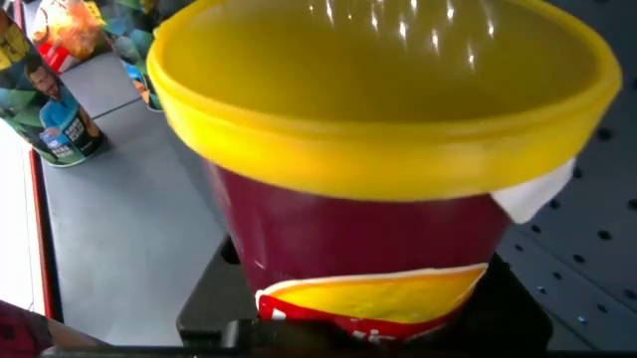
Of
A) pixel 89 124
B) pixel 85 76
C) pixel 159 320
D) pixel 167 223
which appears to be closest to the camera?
pixel 159 320

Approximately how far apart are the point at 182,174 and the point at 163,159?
0.036 metres

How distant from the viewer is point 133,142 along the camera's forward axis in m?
0.361

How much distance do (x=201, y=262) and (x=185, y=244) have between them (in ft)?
0.081

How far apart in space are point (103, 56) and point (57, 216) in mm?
342

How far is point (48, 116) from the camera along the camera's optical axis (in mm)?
325

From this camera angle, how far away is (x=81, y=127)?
352 mm

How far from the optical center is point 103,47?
1.789 feet

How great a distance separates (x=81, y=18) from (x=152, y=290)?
0.494 m

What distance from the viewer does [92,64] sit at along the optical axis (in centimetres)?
51.7

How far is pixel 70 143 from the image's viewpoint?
0.347m

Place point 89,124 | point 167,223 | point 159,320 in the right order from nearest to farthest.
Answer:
point 159,320 → point 167,223 → point 89,124

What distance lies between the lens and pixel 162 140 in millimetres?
358

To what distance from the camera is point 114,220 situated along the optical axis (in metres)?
0.291

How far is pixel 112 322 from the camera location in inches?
9.03

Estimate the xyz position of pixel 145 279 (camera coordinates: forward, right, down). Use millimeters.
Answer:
(248, -131, 77)

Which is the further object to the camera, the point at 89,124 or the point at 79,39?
the point at 79,39

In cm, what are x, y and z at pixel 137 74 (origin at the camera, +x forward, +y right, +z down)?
(36.5, -20.2, -11.8)

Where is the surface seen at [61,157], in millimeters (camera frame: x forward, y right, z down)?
(351, -277, -23)

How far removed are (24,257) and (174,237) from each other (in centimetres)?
14.6

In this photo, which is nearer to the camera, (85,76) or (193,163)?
(193,163)

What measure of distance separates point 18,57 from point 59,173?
0.386 feet

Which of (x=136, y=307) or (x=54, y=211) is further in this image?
(x=54, y=211)
